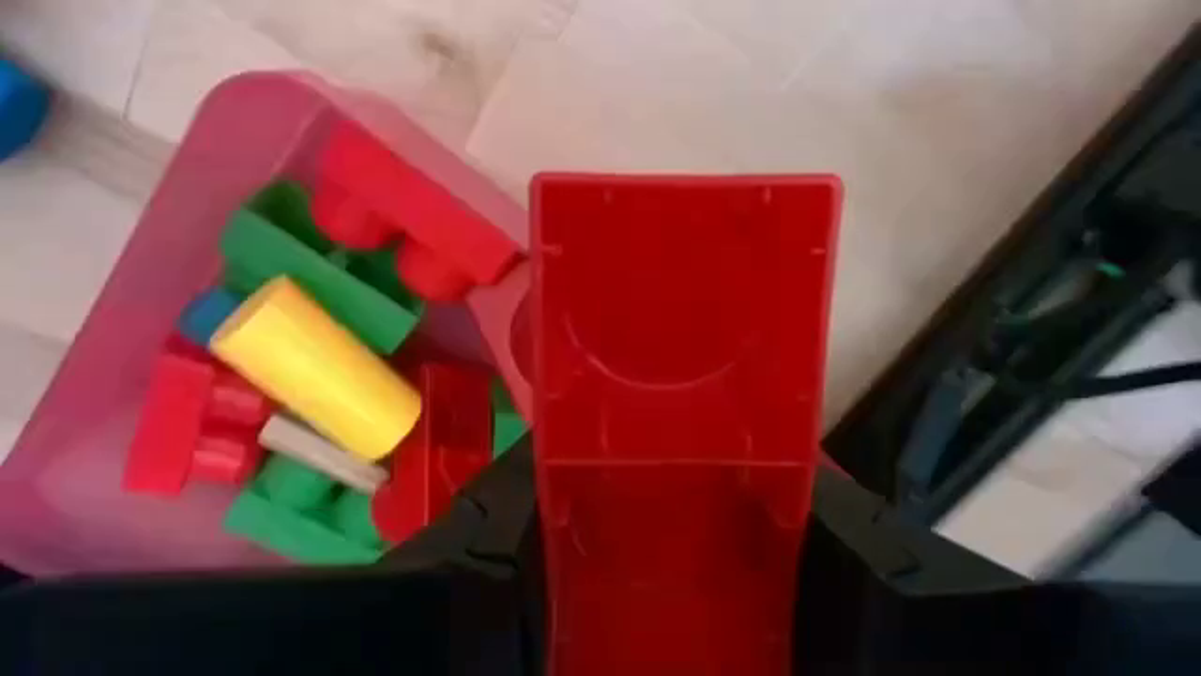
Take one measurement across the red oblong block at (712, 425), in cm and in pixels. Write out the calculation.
Real span ~ 3.3 cm
Edges: (534, 424), (818, 426)
Span in the image = sqrt((818 - 534)**2 + (426 - 424)**2) = 284 px
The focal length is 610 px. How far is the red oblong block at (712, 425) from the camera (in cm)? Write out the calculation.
Depth = focal length * real span / span in the image = 610 * 3.3 / 284 = 7.1 cm
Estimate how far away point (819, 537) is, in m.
0.07
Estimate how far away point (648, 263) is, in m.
0.06
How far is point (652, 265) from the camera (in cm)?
6.4
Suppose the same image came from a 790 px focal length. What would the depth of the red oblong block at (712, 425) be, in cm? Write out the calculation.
Depth = focal length * real span / span in the image = 790 * 3.3 / 284 = 9.2 cm
